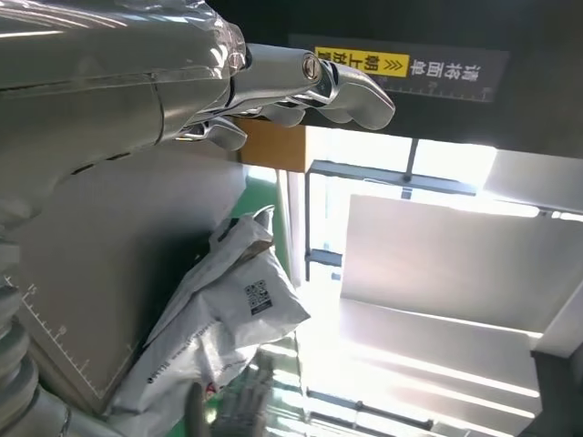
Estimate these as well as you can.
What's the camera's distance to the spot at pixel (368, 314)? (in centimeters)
Depth: 386.1 cm.

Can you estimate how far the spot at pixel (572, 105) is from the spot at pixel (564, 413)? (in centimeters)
Straight line: 410.1 cm.

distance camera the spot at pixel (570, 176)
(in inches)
Estimated at 101.8 in.

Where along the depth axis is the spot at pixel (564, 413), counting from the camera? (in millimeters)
The camera is 3370 mm from the spot at pixel (564, 413).

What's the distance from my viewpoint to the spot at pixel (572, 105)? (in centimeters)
The spot at pixel (572, 105) sits about 33.3 cm away.

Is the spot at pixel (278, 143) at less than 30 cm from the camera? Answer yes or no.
No.

